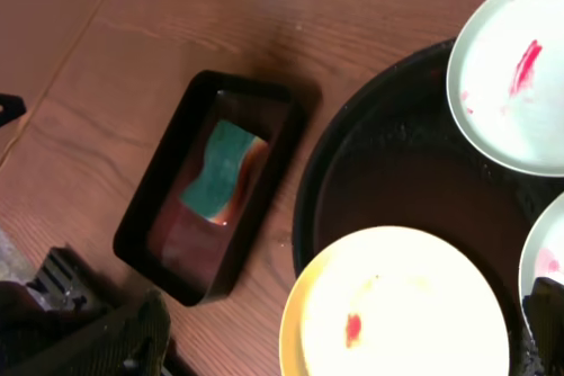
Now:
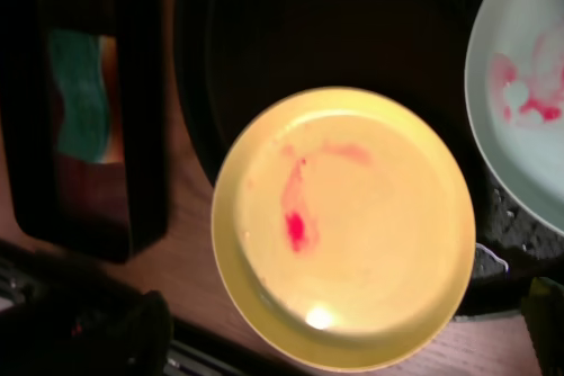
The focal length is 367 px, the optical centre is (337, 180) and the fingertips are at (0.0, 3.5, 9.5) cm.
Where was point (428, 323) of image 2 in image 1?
out of view
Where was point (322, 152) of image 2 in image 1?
[393, 274]
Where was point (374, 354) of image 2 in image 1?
out of view
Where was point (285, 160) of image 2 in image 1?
[363, 273]
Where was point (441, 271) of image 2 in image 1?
out of view
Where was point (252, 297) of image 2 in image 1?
out of view
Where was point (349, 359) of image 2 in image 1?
out of view
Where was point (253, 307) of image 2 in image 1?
out of view
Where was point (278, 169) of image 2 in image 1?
[355, 278]
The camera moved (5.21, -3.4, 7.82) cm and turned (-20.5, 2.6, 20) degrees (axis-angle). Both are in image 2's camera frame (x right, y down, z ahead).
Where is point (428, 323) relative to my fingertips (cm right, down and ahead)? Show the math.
Same point in image 1: out of view, so can't triangulate
Estimated depth ≈ 23.0 cm
Right of the camera = (x - centre x) * depth / focal length = (428 - 337) * 23.0 / 367 = 5.7 cm
Down from the camera = (y - centre y) * depth / focal length = (323 - 180) * 23.0 / 367 = 9.0 cm
From the fingertips = (right, down, depth) - fingertips = (5.7, 9.0, 23.0) - (0.0, 3.5, 9.5) = (5.7, 5.5, 13.5) cm
Between the fingers? no
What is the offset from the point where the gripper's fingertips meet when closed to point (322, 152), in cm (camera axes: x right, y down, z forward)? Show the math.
Same point in image 1: (393, 274)
Lens distortion: small
With the camera's turn undone = (393, 274) rotated by (20.5, -2.6, -20) degrees = (381, 122)
Shift in x = 381 - 322 = 59 px
Pixels from centre = 381 - 337 = 44 px
Depth = (focal length * move right - pixels from centre * move ahead) / shift = (367 * 5.21 - 44 * 7.82) / 59 = (1912.07 - 344.08) / 59 = 1567.99 / 59 = 26.6 cm
Right of the camera = (x - centre x) * depth / focal length = (322 - 337) * 26.6 / 367 = -1.1 cm
Down from the camera = (y - centre y) * depth / focal length = (152 - 180) * 26.6 / 367 = -2.0 cm
From the fingertips = (right, down, depth) - fingertips = (-1.1, -2.0, 26.6) - (0.0, 3.5, 9.5) = (-1.1, -5.5, 17.1) cm
Between the fingers? no
